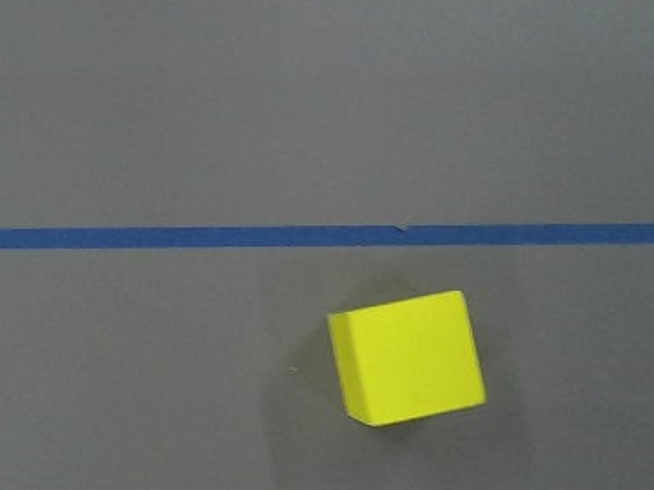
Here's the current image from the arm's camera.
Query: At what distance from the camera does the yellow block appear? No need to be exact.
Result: approximately 0.34 m
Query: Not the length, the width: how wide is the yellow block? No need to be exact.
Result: approximately 0.06 m
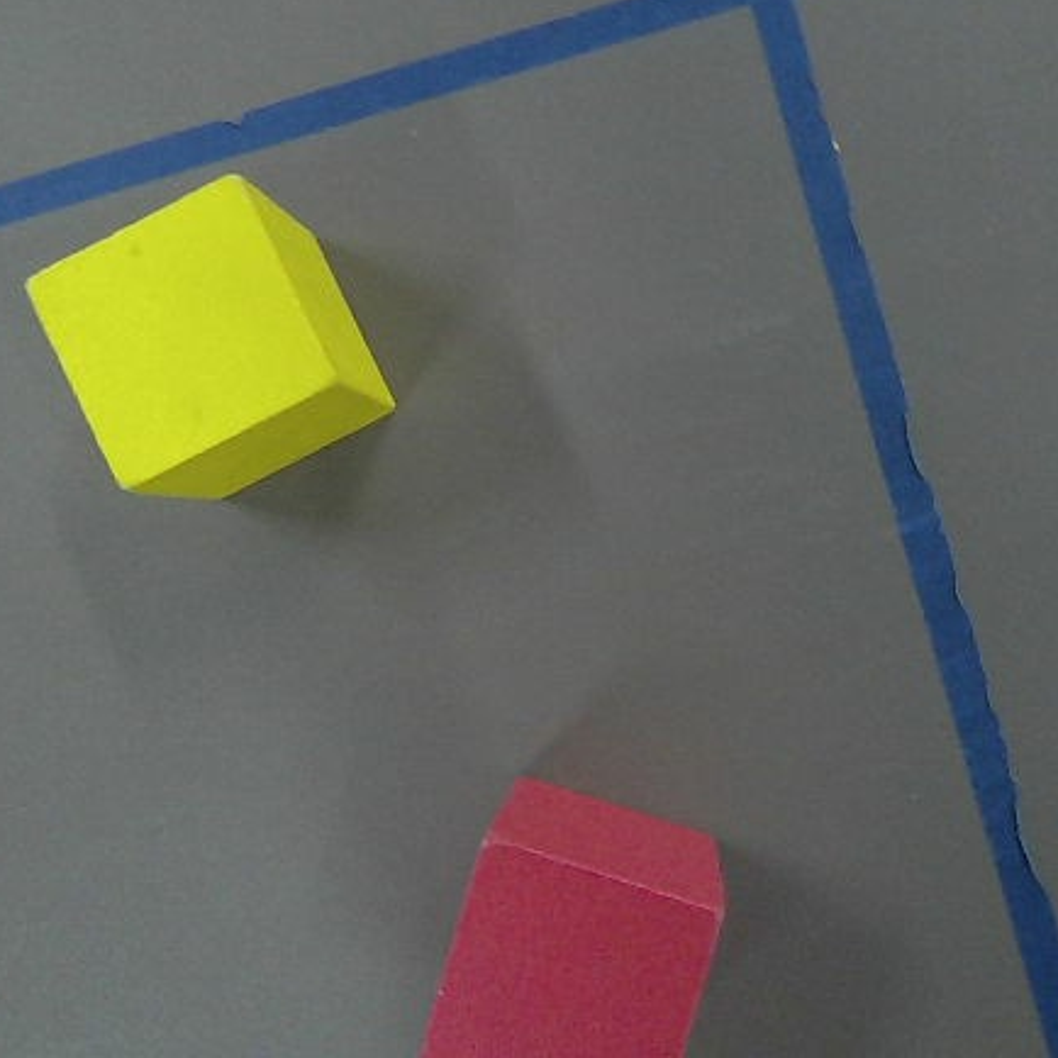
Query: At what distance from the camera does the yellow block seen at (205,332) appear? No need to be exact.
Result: approximately 0.23 m
